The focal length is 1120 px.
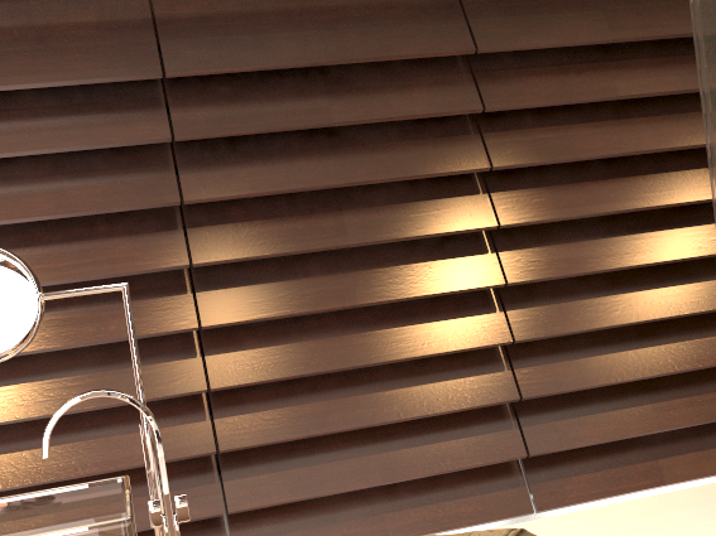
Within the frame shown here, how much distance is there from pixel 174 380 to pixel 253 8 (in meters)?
1.18

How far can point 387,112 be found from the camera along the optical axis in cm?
354

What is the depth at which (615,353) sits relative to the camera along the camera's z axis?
373cm

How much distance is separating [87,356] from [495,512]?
1369 millimetres

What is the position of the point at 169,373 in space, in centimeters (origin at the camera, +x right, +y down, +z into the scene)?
(-56, 32, 342)

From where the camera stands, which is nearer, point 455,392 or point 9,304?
point 9,304

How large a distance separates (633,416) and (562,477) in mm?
320

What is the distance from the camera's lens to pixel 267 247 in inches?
136

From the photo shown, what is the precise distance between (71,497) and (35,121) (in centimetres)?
186

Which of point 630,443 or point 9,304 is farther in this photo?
point 630,443

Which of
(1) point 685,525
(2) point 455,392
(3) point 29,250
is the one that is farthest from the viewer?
(2) point 455,392

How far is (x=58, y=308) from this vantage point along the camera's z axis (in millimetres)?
3382

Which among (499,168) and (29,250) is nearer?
(29,250)

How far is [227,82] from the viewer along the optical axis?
3530 mm

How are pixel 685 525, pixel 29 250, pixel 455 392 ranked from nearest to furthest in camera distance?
pixel 685 525 → pixel 29 250 → pixel 455 392

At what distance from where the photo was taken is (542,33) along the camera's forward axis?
12.0 feet

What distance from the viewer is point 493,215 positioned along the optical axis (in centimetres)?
362

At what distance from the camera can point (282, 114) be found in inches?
137

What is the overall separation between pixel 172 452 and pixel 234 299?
0.49 metres

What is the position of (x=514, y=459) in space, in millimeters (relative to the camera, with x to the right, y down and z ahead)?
(511, 627, 3614)

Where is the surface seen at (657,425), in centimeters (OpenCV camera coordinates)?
(101, 54, 372)

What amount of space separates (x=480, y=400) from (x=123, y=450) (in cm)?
112

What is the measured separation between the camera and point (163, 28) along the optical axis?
11.4ft
